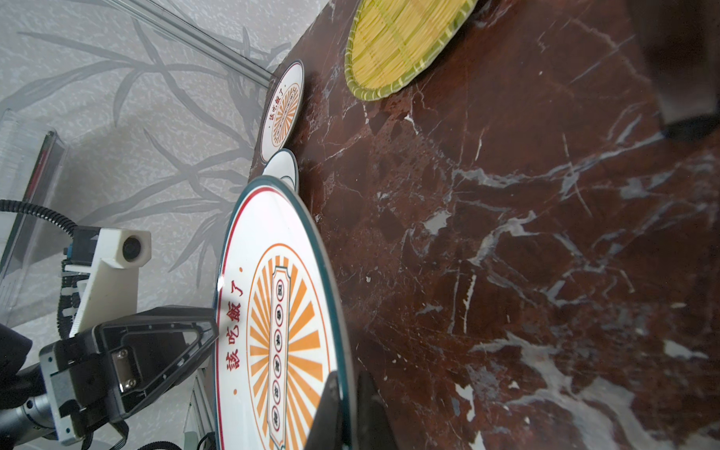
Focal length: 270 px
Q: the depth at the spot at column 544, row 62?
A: Somewhere near 6.4 inches.
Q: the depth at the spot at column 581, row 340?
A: Somewhere near 4.8 inches.
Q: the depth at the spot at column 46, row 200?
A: Somewhere near 17.9 inches.
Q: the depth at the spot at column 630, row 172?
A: Somewhere near 4.9 inches.
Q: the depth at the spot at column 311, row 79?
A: Somewhere near 17.5 inches.
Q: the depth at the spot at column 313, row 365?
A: Somewhere near 4.8 inches.
